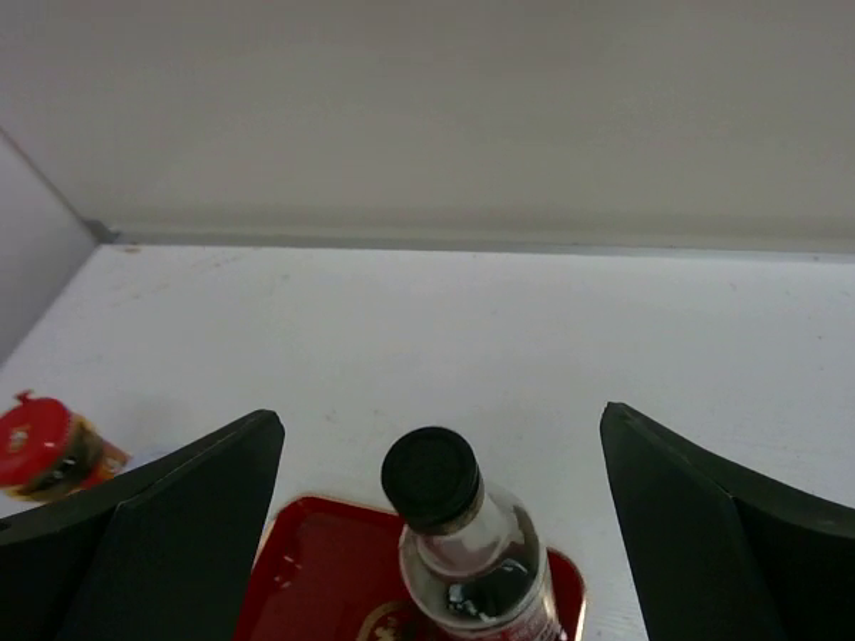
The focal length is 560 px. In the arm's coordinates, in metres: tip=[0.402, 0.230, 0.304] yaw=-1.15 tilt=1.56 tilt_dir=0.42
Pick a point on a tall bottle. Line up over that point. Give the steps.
Tall bottle: pixel (473, 556)
Going straight down, the gripper lands at: (464, 482)
Error right in the image ≈ -0.005 m
Error up in the image ≈ -0.006 m
Image right, in the arm's axes = (cos(yaw), sin(yaw)) = (cos(-1.15), sin(-1.15)) = (0.408, -0.913)
Image up, in the arm's axes = (-sin(yaw), cos(yaw)) = (0.913, 0.408)
Move = error right × image right + error up × image up = -0.005 × (0.408, -0.913) + (-0.006) × (0.913, 0.408) = (-0.008, 0.002) m
New position = tip + move = (0.402, 0.230) + (-0.008, 0.002) = (0.394, 0.232) m
Distance to move = √((-0.008)² + 0.002²) = 0.008 m
Lined up before moving (within 0.02 m)? 0.008 < 0.02, so yes
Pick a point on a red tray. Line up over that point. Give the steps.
Red tray: pixel (328, 611)
Going straight down, the gripper lands at: (464, 482)
Error right in the image ≈ -0.142 m
Error up in the image ≈ 0.027 m (as if seen from straight overhead; perspective puts the point's pixel below the landing spot)
Image right, in the arm's axes = (cos(yaw), sin(yaw)) = (cos(-1.15), sin(-1.15)) = (0.408, -0.913)
Image up, in the arm's axes = (-sin(yaw), cos(yaw)) = (0.913, 0.408)
Move = error right × image right + error up × image up = -0.142 × (0.408, -0.913) + 0.027 × (0.913, 0.408) = (-0.033, 0.141) m
New position = tip + move = (0.402, 0.230) + (-0.033, 0.141) = (0.369, 0.371) m
Distance to move = √((-0.033)² + 0.141²) = 0.145 m
Lined up before moving (within 0.02 m)? 0.145 ≥ 0.02, so no
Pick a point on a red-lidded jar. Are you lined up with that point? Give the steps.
Red-lidded jar: pixel (54, 456)
Going straight down, the gripper lands at: (464, 482)
Error right in the image ≈ -0.298 m
Error up in the image ≈ 0.100 m
Image right, in the arm's axes = (cos(yaw), sin(yaw)) = (cos(-1.15), sin(-1.15)) = (0.408, -0.913)
Image up, in the arm's axes = (-sin(yaw), cos(yaw)) = (0.913, 0.408)
Move = error right × image right + error up × image up = -0.298 × (0.408, -0.913) + 0.100 × (0.913, 0.408) = (-0.030, 0.313) m
New position = tip + move = (0.402, 0.230) + (-0.030, 0.313) = (0.372, 0.543) m
Distance to move = √((-0.030)² + 0.313²) = 0.314 m
Lined up (within 0.02 m)? 0.314 ≥ 0.02, so no
